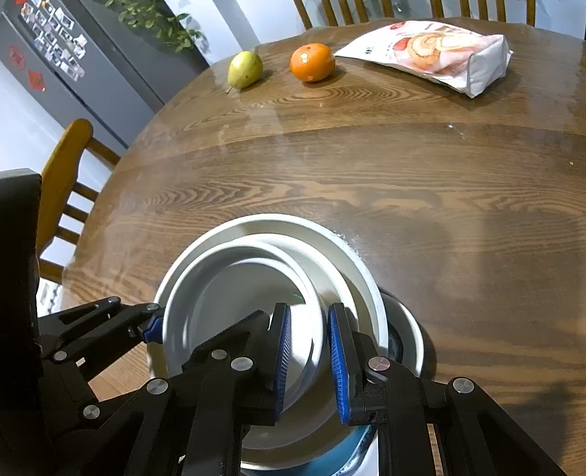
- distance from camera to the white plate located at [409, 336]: 14.2 cm
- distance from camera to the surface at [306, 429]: 10.5 cm
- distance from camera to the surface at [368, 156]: 24.3 cm
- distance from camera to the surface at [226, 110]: 39.1 cm
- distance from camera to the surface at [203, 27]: 99.7 cm
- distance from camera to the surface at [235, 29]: 103.6 cm
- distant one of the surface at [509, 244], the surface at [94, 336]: the surface at [509, 244]
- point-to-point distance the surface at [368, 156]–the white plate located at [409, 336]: 16.6 cm
